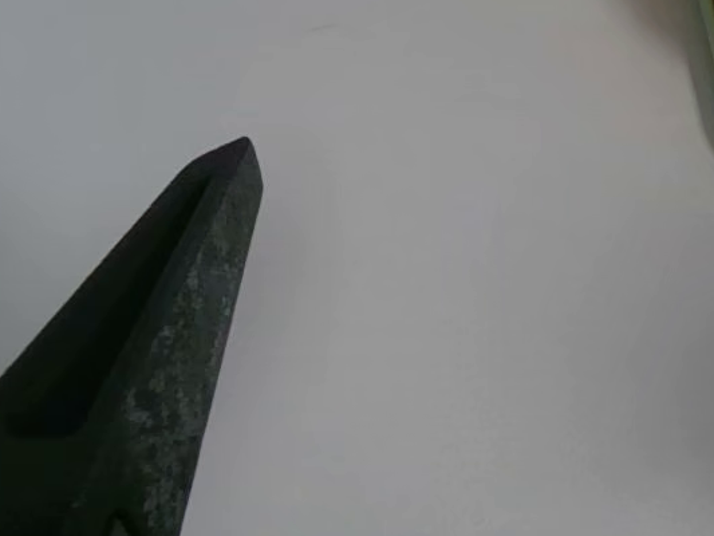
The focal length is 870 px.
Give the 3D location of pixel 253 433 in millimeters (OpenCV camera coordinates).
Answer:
(-32, 53, 295)

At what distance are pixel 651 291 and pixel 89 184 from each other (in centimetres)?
19.9

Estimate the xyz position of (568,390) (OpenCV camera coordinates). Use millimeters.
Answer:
(73, 42, 295)

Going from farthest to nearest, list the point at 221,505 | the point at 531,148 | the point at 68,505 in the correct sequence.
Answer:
the point at 531,148, the point at 221,505, the point at 68,505

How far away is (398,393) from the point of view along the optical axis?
296 mm

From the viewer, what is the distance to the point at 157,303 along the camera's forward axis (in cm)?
9.4

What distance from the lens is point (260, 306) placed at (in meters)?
0.30

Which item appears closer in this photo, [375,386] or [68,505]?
[68,505]

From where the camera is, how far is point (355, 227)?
30.7 cm

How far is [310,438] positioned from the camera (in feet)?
0.96

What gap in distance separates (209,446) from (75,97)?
0.423 feet

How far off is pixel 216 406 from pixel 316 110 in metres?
0.11

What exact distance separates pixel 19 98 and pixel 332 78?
0.11 metres

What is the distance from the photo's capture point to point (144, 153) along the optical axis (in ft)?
1.03

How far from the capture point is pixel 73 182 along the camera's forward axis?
31.2cm

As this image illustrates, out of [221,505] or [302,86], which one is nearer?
[221,505]

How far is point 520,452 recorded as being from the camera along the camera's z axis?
0.956 ft

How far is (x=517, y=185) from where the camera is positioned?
12.16 inches

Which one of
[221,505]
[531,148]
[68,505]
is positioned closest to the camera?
[68,505]

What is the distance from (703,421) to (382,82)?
16.8cm

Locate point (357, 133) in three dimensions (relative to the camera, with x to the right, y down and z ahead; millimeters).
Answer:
(1, -49, 313)

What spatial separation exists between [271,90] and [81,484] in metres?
0.26

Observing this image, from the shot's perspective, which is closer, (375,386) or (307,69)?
(375,386)
